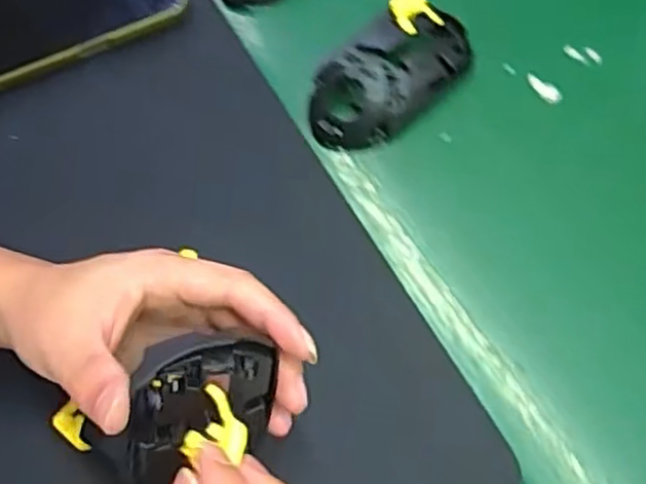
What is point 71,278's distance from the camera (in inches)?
12.51

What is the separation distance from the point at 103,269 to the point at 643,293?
0.390m

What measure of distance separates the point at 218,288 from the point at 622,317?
35.3cm

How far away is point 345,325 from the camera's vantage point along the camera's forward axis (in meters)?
0.433

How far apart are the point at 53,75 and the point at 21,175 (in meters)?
0.070

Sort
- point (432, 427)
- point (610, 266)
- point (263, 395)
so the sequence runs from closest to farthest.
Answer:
point (263, 395)
point (432, 427)
point (610, 266)

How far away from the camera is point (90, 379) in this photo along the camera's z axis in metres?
0.270

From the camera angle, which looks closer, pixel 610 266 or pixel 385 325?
pixel 385 325

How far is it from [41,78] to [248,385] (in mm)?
294

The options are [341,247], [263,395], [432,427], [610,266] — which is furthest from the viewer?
[610,266]

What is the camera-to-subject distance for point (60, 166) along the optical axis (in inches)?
18.52

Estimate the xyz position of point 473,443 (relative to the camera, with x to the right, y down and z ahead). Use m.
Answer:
(0.083, 0.111, 0.394)

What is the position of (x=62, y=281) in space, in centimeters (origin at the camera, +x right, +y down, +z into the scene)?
(-11.7, 1.7, 32.0)

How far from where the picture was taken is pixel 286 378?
0.979ft

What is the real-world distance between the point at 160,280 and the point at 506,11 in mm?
484

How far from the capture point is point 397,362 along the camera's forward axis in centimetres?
41.8

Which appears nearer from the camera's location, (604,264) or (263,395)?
(263,395)

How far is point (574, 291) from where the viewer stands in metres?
0.543

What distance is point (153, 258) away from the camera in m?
0.312

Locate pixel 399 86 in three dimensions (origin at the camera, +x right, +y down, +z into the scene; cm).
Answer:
(4.7, -9.7, 44.6)

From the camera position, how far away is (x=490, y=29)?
26.08 inches

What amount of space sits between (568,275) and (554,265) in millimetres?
13
